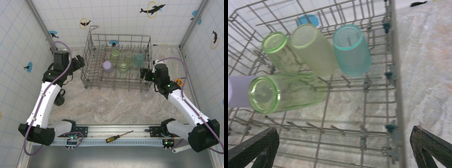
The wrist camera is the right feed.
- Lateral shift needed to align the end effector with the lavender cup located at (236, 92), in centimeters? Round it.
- Left: 20 cm
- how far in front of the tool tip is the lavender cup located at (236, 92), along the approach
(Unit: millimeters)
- Approximately 152 mm
